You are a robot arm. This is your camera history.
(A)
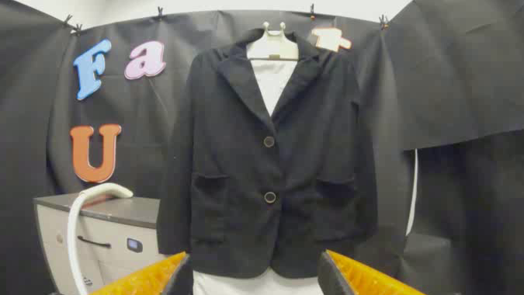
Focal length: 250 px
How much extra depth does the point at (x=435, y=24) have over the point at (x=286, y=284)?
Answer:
0.191 m
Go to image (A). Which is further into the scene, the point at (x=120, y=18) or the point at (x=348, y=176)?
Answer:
The point at (x=120, y=18)
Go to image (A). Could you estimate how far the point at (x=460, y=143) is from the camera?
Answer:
0.673 m
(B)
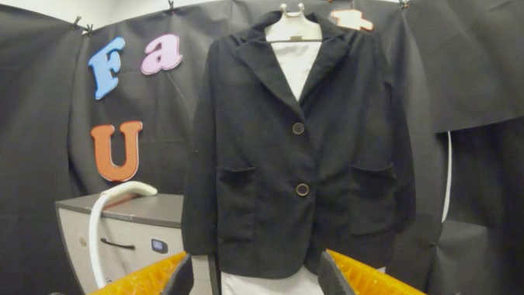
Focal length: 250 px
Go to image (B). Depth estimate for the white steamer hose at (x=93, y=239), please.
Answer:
0.451 m
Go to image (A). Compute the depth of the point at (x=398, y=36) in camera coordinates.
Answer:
0.960 m
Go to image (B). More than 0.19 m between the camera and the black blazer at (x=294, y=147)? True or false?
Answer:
True
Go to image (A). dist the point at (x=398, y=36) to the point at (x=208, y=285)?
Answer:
1.333 m
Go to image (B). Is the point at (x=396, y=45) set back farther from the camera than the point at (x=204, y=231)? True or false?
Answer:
True
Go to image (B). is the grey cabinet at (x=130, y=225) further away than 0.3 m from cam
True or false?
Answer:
True
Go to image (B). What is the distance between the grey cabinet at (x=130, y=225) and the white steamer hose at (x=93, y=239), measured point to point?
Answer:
0.111 m
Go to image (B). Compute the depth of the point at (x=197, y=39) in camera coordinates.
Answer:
1.019 m
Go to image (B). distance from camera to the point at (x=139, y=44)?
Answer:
1.024 m
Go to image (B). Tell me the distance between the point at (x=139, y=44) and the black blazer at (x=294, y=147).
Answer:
1.045 m
